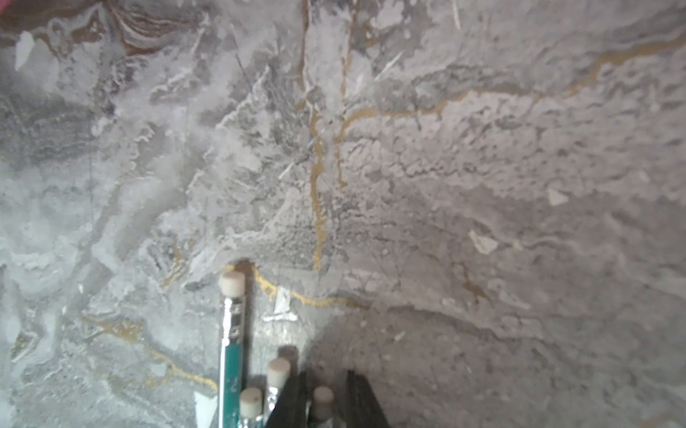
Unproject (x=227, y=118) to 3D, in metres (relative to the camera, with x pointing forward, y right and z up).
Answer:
(0.095, -0.035, 0.027)

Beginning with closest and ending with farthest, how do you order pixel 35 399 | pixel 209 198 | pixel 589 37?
pixel 589 37
pixel 209 198
pixel 35 399

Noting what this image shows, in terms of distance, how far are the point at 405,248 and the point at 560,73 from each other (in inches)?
2.14

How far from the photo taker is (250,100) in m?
0.093

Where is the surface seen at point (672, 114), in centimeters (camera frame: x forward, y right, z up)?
(7.6, 7.4, 2.1)

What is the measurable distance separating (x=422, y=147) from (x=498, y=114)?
0.78 inches

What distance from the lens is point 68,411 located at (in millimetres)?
123

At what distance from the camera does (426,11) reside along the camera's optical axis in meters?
0.082

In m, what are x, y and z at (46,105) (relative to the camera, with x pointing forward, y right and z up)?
(0.107, -0.104, 0.036)

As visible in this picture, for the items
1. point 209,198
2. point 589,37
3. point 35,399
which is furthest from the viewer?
point 35,399

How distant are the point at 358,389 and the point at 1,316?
5.80 inches

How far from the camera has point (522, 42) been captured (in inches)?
3.11

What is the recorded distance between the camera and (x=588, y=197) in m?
0.081

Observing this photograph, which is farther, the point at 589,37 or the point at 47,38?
the point at 47,38

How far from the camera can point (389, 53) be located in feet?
0.278

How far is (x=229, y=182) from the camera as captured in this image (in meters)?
0.098

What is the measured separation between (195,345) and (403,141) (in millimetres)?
92

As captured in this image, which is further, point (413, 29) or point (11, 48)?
point (11, 48)

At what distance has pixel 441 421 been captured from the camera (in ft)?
0.310

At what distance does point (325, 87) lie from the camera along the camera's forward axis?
0.089 m

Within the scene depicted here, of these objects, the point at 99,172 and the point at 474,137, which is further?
the point at 99,172

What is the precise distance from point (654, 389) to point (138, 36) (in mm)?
170

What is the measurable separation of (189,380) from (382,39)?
4.69 inches
